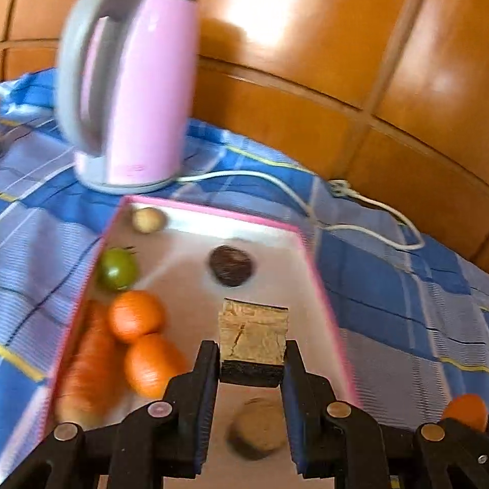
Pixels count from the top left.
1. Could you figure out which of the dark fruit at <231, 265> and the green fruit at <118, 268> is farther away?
dark fruit
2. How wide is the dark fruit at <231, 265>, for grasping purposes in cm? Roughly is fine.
4
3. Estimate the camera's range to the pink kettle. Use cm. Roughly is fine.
26
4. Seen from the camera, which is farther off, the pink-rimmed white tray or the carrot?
pink-rimmed white tray
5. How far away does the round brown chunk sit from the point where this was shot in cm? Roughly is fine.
16
